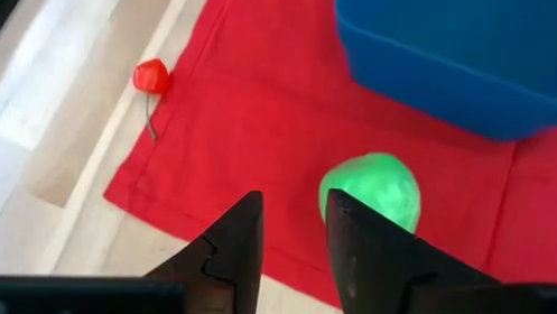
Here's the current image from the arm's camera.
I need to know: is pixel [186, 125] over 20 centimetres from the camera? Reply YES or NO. YES.
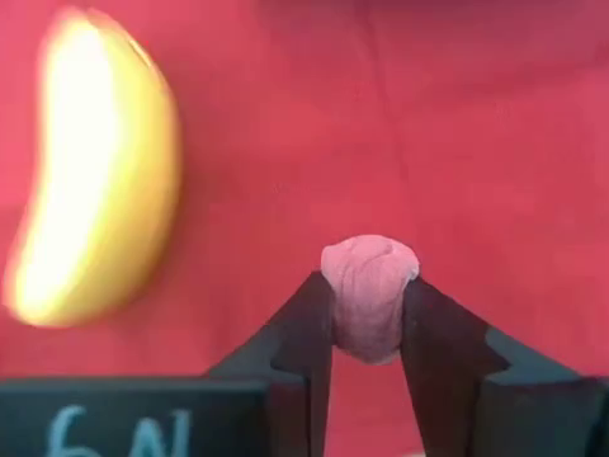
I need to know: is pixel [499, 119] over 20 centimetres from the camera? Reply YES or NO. NO.
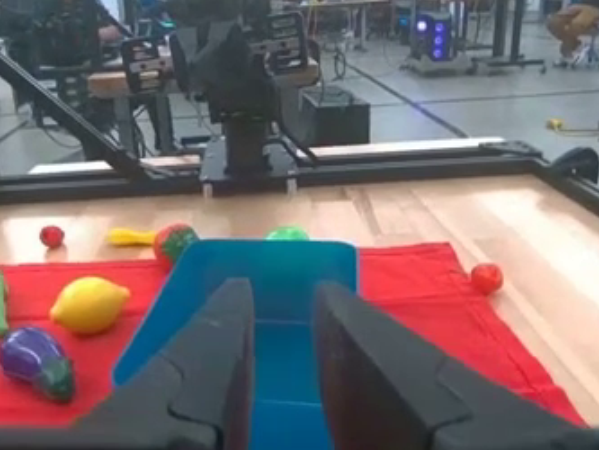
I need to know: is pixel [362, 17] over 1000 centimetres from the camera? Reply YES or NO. NO.
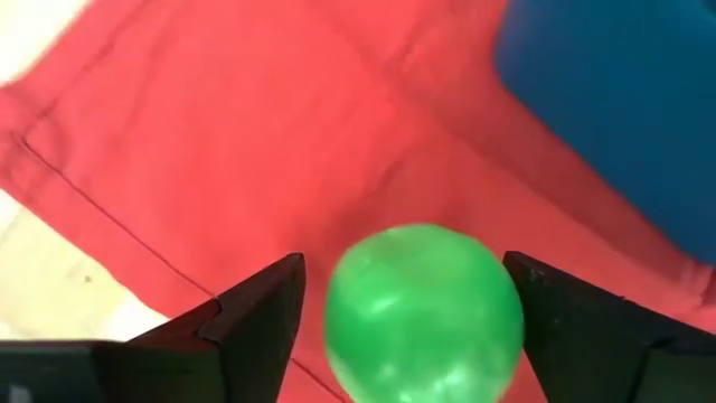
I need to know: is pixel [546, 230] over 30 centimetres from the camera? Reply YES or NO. NO.
